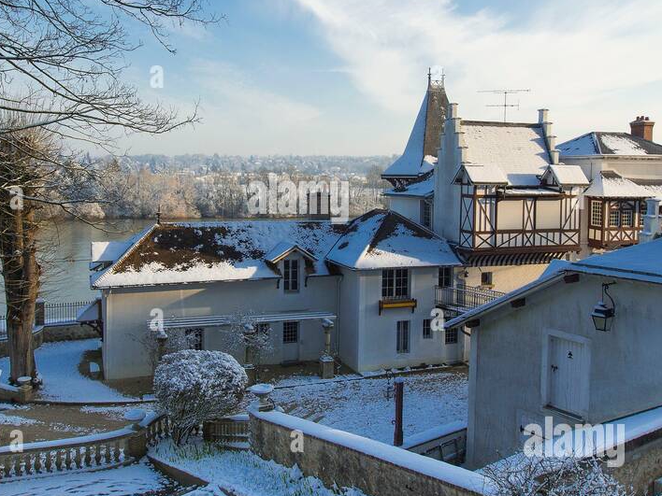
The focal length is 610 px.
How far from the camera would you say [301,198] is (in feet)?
103

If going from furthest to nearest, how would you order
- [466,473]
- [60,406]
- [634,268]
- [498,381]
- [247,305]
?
[247,305] → [60,406] → [498,381] → [634,268] → [466,473]

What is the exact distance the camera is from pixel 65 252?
143ft

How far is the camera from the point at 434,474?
25.1ft

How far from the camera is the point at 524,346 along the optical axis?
42.7 feet

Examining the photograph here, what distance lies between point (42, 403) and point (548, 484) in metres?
16.4

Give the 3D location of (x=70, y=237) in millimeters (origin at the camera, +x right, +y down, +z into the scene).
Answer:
(-21128, -827, 48215)

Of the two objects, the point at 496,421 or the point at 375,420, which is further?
the point at 375,420

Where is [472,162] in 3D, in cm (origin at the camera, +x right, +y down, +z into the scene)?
(592, -363, 2601)

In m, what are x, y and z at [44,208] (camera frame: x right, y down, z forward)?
(-7.05, -0.96, 14.58)

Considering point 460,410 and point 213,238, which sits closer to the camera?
point 460,410

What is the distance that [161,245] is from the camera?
2259 centimetres

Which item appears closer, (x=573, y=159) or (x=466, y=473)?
(x=466, y=473)

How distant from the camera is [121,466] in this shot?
12688 millimetres

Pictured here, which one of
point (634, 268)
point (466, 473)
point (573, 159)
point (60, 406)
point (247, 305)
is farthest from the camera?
point (573, 159)

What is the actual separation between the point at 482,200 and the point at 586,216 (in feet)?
19.1

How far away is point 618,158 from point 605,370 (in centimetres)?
2132

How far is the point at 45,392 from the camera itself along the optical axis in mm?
18941

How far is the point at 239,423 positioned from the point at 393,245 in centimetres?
1256

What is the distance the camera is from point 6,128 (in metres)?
6.21

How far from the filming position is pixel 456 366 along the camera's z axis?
80.3ft

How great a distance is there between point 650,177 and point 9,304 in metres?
28.5

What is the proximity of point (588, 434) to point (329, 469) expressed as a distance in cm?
410
